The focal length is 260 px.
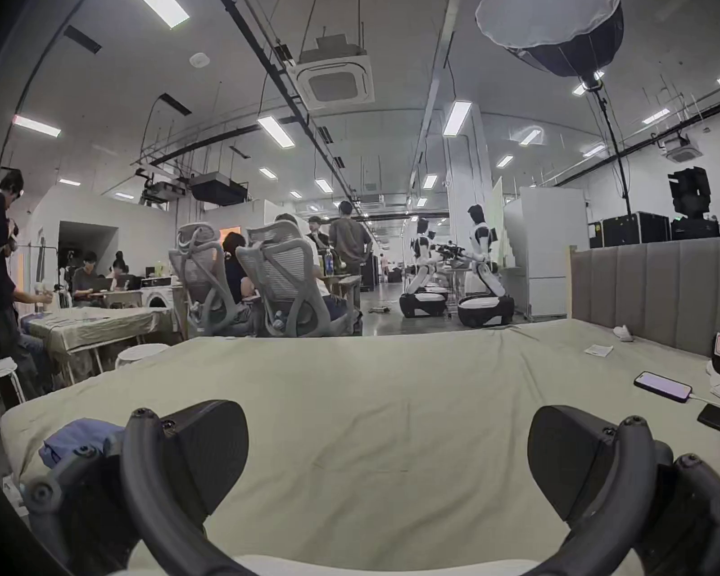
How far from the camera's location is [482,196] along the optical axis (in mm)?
5251

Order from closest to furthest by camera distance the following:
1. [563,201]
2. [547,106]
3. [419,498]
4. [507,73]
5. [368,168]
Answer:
[419,498] → [563,201] → [507,73] → [547,106] → [368,168]

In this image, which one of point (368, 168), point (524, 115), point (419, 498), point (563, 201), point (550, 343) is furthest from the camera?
point (368, 168)

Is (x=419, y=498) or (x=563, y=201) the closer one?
(x=419, y=498)

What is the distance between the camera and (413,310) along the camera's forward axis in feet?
12.427

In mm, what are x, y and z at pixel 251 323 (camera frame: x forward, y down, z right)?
(1674, 244, -752)

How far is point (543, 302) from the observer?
2.712m

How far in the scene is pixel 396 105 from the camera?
499.4 cm

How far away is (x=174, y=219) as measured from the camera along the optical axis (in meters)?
5.966

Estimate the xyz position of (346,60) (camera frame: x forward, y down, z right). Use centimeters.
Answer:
(221.8, -264.4, -24.1)

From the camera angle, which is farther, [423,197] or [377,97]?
[423,197]

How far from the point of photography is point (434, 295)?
12.651 ft

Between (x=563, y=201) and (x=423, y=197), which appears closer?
(x=563, y=201)

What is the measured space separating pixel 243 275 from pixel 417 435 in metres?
1.721

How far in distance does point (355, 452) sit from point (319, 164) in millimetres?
7833

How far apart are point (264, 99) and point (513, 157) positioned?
21.456 feet

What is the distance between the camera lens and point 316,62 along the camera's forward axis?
7.330 feet

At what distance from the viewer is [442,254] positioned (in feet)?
11.179

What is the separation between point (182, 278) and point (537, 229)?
12.156ft

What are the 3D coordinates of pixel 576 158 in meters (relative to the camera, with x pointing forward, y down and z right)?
(5.084, -3.908, 6.306)

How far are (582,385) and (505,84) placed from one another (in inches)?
248.95

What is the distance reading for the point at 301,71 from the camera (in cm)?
236.2

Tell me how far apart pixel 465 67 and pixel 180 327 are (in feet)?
20.312
